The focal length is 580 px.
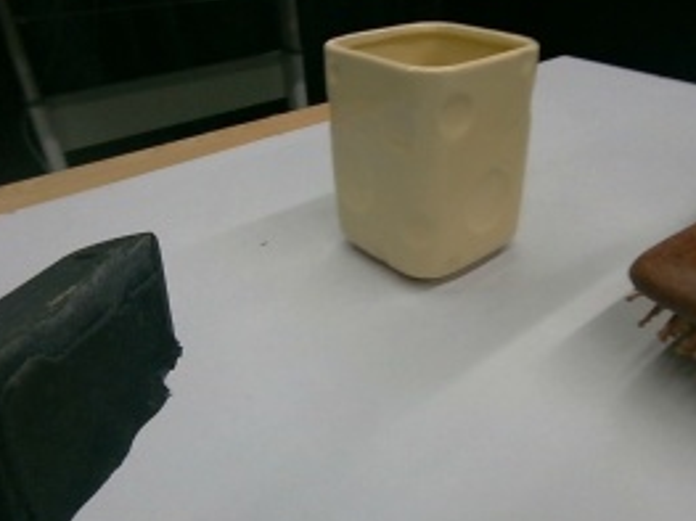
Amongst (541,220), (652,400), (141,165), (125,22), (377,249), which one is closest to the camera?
(652,400)

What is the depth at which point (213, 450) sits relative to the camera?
213 mm

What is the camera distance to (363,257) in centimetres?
32.1

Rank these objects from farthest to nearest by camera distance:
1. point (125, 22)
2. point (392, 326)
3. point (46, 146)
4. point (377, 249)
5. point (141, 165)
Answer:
point (125, 22) > point (46, 146) > point (141, 165) > point (377, 249) > point (392, 326)

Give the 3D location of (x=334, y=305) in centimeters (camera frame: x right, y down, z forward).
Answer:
(-0.5, 2.2, 28.4)

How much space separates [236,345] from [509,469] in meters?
0.131

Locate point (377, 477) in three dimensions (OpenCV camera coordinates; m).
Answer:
(0.011, 0.075, 0.197)

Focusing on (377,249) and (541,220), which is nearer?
(377,249)

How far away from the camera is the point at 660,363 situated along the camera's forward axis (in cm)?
23.4

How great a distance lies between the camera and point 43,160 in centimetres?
158.4

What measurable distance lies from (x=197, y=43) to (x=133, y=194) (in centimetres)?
167.6

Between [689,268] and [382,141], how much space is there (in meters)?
0.141

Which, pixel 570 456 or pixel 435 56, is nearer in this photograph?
pixel 570 456

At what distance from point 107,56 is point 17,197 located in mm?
1548

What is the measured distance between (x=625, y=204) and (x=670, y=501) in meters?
0.224

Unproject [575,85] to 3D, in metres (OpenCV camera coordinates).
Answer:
(0.234, -0.179, 0.570)

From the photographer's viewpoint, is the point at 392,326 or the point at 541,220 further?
the point at 541,220

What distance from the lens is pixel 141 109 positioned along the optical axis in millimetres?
1691

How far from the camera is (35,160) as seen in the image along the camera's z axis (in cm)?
161.3

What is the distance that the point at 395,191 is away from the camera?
0.272 meters

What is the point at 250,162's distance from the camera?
445 millimetres

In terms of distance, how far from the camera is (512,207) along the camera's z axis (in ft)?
0.968

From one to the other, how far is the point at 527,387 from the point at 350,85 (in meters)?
0.155
